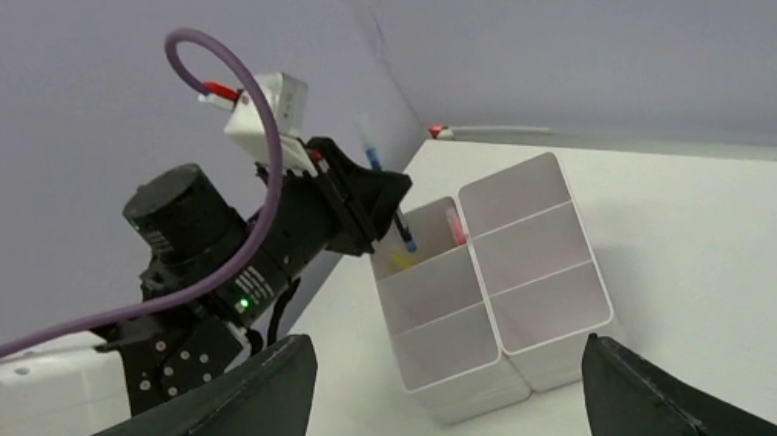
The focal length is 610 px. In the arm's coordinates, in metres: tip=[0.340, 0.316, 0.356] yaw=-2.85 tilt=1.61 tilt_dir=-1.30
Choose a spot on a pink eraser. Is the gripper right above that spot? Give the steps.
Pink eraser: pixel (453, 221)
Where the gripper would land: below the image
Offset right in the image ≈ -0.098 m
Offset up in the image ≈ 0.298 m
Image right, in the arm's axes = (cos(yaw), sin(yaw)) = (cos(-2.85), sin(-2.85)) = (-0.958, -0.287)
Image up, in the arm's axes = (-sin(yaw), cos(yaw)) = (0.287, -0.958)
Move = offset right × image right + offset up × image up = -0.098 × (-0.958, -0.287) + 0.298 × (0.287, -0.958) = (0.179, -0.257) m
New position = tip + move = (0.340, 0.316) + (0.179, -0.257) = (0.519, 0.059) m
Distance to move = √(0.179² + (-0.257)²) = 0.313 m
Lined up (within 0.02 m)? 0.313 ≥ 0.02, so no
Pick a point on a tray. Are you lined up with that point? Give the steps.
Tray: pixel (496, 301)
Where the gripper would land: below the image
Offset right in the image ≈ -0.085 m
Offset up in the image ≈ 0.244 m
Image right, in the arm's axes = (cos(yaw), sin(yaw)) = (cos(-2.85), sin(-2.85)) = (-0.958, -0.287)
Image up, in the arm's axes = (-sin(yaw), cos(yaw)) = (0.287, -0.958)
Move = offset right × image right + offset up × image up = -0.085 × (-0.958, -0.287) + 0.244 × (0.287, -0.958) = (0.151, -0.209) m
New position = tip + move = (0.340, 0.316) + (0.151, -0.209) = (0.491, 0.107) m
Distance to move = √(0.151² + (-0.209)²) = 0.258 m
Lined up (within 0.02 m)? 0.258 ≥ 0.02, so no
